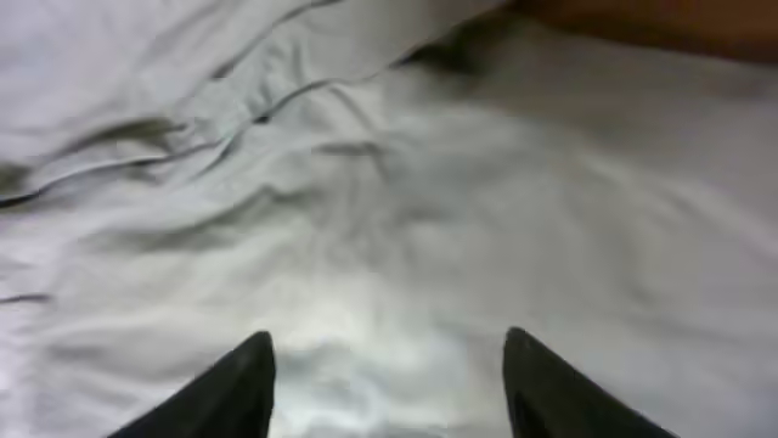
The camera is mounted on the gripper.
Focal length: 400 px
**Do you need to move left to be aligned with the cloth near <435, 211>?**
No

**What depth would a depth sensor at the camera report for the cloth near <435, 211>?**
About 20.5 centimetres

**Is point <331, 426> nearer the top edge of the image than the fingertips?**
No

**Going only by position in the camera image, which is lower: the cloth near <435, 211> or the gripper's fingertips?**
The gripper's fingertips

